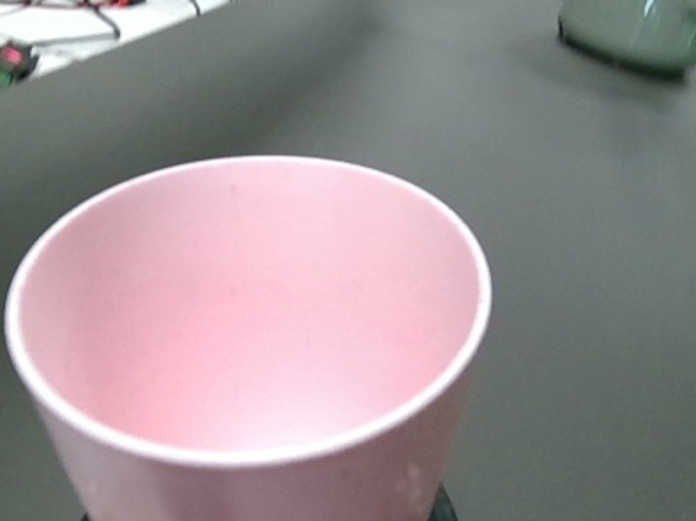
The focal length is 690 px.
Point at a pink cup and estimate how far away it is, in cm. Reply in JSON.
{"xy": [246, 336], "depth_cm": 14.8}
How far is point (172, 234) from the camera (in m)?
0.130
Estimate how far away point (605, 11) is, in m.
1.043
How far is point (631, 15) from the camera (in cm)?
102.0
